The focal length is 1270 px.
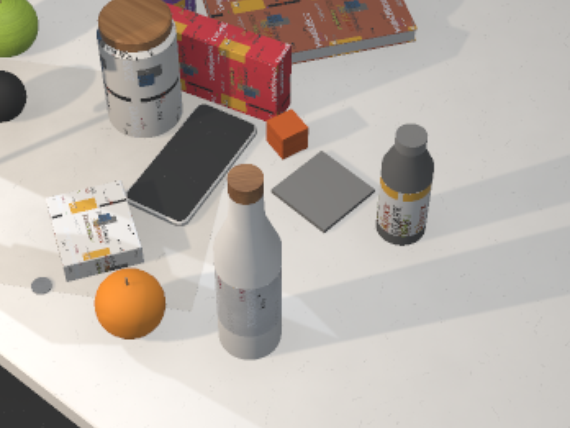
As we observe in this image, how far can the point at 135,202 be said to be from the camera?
4.272 ft

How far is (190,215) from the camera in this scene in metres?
1.293

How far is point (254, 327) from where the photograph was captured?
1152 millimetres

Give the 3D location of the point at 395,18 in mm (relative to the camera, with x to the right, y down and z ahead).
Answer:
(127, -224, 1458)

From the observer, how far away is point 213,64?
135.2 cm

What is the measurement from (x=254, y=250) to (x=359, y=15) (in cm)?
47.8

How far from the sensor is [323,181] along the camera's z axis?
1.325 m

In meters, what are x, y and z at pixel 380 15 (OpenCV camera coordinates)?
(0.110, -0.228, 1.462)

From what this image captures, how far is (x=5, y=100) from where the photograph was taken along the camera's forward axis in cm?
134.1

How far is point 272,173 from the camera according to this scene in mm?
1338

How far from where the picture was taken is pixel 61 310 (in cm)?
122.8

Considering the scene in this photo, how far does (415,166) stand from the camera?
47.12 inches

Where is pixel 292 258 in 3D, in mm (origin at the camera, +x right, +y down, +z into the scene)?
(7, 44, 1270)
